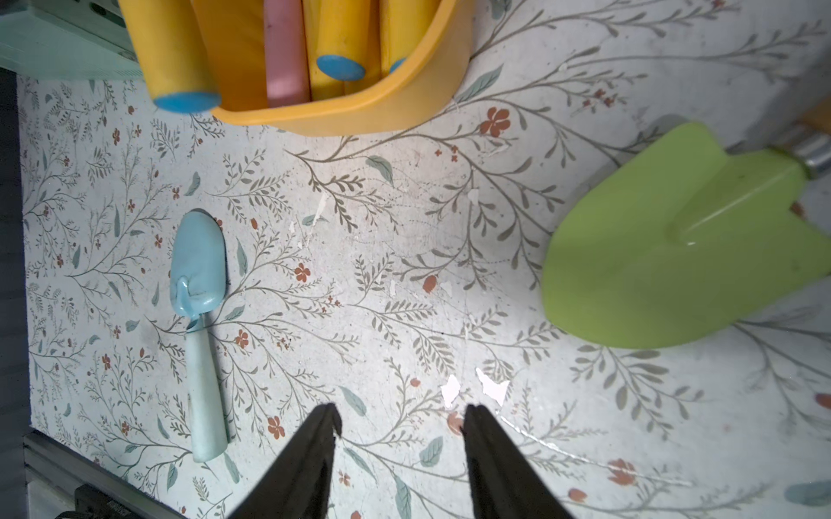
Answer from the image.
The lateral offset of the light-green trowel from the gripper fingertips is 12.4 cm to the right.
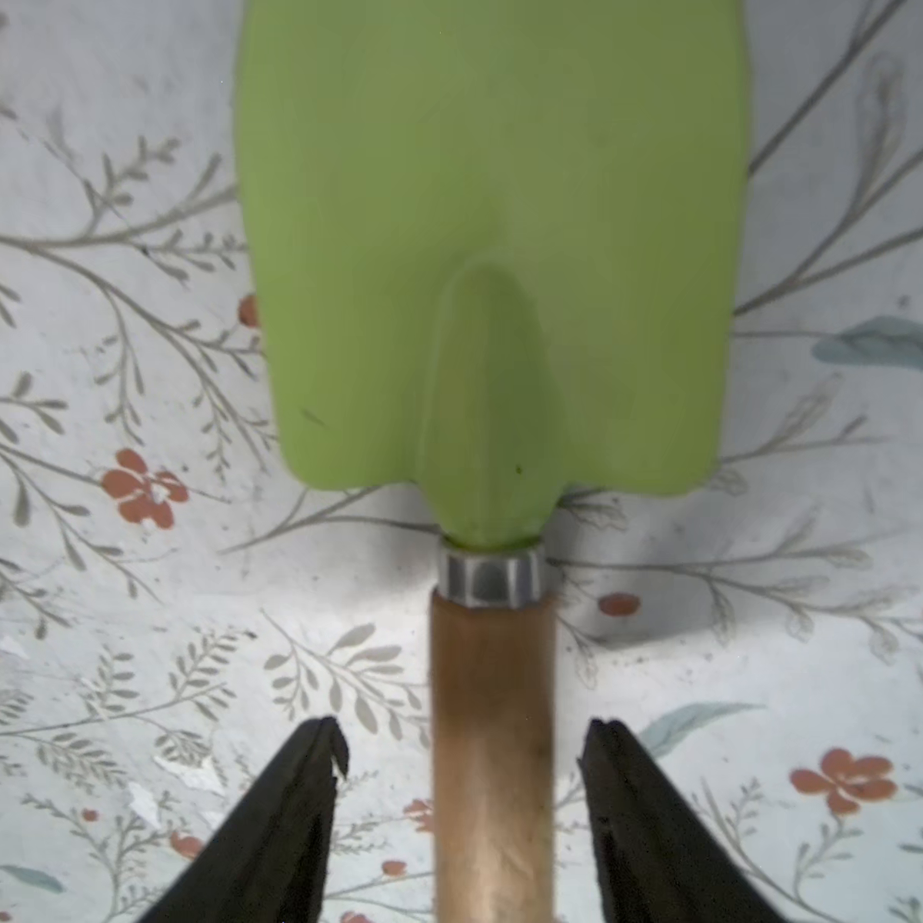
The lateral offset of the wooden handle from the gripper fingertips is 0.7 cm to the right.
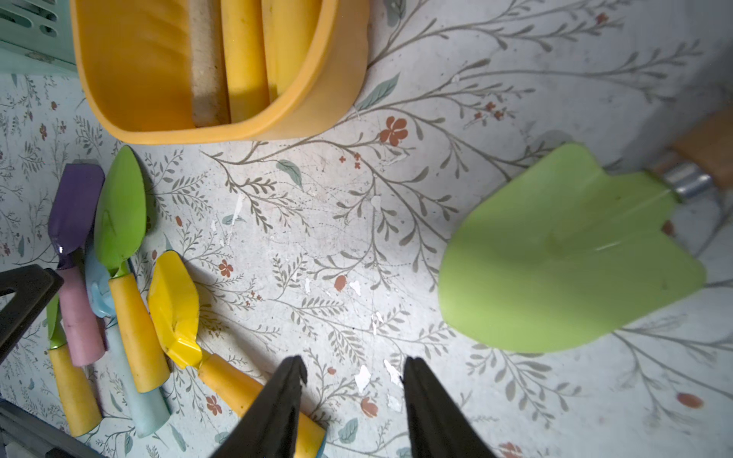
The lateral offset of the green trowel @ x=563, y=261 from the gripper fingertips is 9.7 cm to the right.
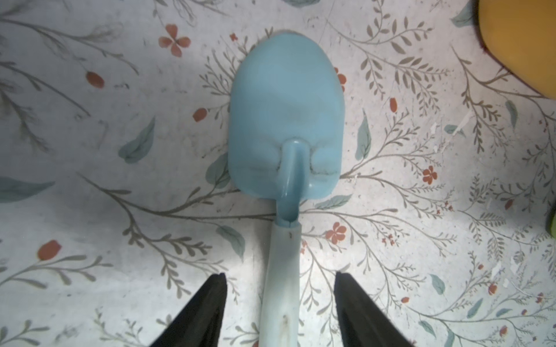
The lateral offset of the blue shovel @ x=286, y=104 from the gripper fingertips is 0.5 cm to the right.
